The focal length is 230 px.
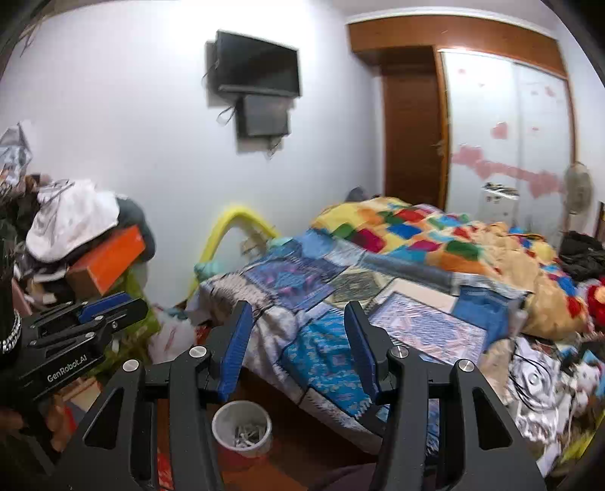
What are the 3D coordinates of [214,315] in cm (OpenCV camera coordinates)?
(-28.3, 23.1, 76.2)

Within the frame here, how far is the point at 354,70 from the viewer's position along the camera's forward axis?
201.9 centimetres

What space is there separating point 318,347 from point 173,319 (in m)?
0.78

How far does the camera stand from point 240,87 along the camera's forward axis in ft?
3.60

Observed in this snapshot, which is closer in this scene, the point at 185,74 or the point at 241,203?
the point at 185,74

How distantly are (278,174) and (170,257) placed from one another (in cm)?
95.4

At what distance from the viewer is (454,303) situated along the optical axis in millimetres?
562

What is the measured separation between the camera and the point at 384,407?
39.4 centimetres

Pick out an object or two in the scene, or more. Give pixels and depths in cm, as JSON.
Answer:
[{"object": "trash bin", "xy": [242, 429], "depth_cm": 64.5}]

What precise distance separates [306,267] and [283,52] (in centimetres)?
151.2

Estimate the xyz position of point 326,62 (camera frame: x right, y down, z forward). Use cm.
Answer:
(29.9, -177.9, 167.1)

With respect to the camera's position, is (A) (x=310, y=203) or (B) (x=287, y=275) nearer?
(B) (x=287, y=275)

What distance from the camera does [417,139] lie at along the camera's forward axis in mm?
2413

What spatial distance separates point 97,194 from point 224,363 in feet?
2.82

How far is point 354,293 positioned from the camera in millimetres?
676

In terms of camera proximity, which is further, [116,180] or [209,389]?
[116,180]

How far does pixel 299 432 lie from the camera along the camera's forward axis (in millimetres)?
665

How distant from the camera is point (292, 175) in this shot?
69.05 inches
